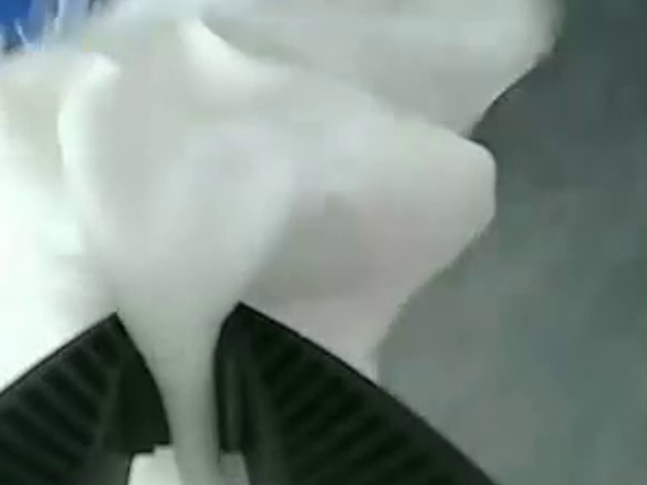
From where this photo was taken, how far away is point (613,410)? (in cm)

approximately 27.4 cm

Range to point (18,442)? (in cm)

approximately 10.1 cm

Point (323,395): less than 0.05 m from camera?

no

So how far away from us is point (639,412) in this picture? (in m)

approximately 0.273 m

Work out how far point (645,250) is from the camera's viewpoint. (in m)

approximately 0.270 m

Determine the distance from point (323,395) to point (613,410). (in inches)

approximately 7.1 in

